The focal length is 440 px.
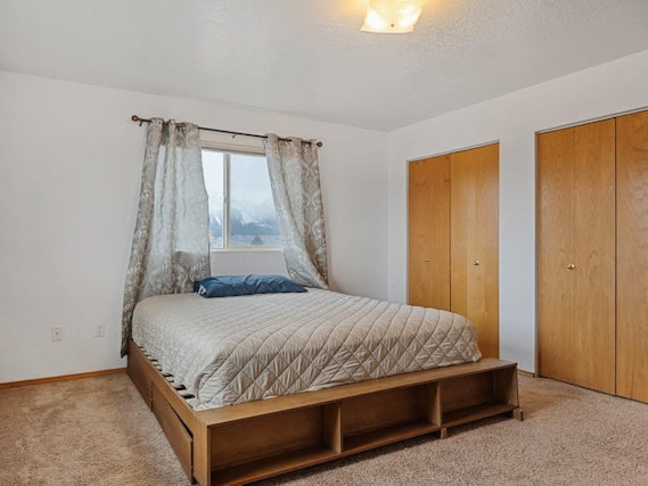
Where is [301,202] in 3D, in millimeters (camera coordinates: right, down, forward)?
(-227, -403, 4280)

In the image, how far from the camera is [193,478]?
6.03ft

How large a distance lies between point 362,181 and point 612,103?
7.78 ft

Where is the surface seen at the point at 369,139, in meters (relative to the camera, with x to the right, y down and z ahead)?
(0.50, -1.16, 4.89)

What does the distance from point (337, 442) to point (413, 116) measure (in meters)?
3.35

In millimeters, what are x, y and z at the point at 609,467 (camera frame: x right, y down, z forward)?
(1330, 1045, 2084)

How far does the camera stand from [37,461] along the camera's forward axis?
6.64 ft

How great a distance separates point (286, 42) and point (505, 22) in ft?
4.17

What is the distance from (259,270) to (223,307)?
4.36ft

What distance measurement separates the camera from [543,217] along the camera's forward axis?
352 cm

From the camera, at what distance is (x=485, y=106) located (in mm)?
3921

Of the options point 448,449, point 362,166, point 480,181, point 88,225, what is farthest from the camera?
point 362,166

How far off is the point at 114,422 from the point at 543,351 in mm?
3118

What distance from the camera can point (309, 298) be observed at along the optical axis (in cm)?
331

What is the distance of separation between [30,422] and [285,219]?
98.1 inches

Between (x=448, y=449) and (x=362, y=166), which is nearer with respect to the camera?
(x=448, y=449)

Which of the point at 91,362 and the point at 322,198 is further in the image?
the point at 322,198

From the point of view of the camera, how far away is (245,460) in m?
1.91

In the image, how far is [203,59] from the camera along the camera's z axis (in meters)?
2.95

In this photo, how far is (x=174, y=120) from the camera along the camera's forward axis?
3.70 m

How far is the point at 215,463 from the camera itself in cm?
184

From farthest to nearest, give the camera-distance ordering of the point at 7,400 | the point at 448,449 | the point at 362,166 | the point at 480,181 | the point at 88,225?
the point at 362,166 → the point at 480,181 → the point at 88,225 → the point at 7,400 → the point at 448,449

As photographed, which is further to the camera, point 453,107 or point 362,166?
point 362,166
